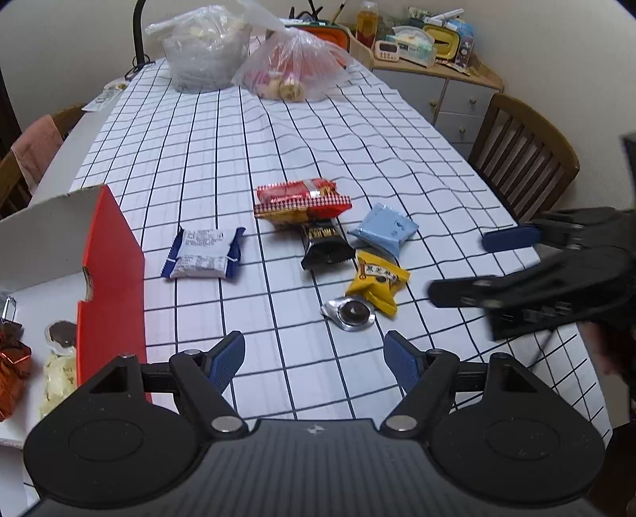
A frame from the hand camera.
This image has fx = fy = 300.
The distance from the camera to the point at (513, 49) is 0.680 metres.
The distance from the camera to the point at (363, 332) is 0.267 metres.
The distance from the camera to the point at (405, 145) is 0.463 metres.
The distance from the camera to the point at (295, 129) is 0.464 metres.
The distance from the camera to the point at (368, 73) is 0.671 metres.
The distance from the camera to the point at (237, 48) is 0.506 metres.
